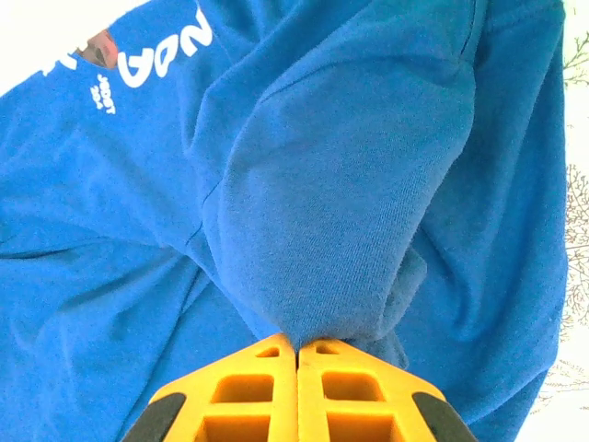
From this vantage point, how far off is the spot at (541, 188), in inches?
Around 6.6 inches
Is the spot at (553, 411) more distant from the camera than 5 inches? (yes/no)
Yes
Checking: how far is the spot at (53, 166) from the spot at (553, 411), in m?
Around 0.389 meters
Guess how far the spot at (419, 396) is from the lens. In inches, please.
Around 2.5 inches
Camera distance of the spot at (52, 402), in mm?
Around 300 millimeters
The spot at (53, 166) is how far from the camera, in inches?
Around 12.3 inches
